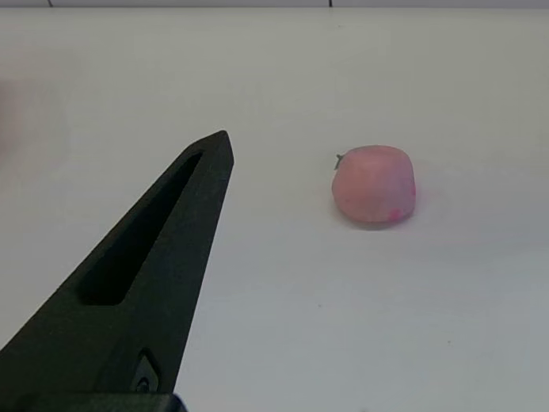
**Please say which way the peach must be moved horizontally for it to be centred in this photo.**
left

**Can you tell me if the peach is too wide for a gripper that opens to 10 cm? Reply YES or NO.**
NO.

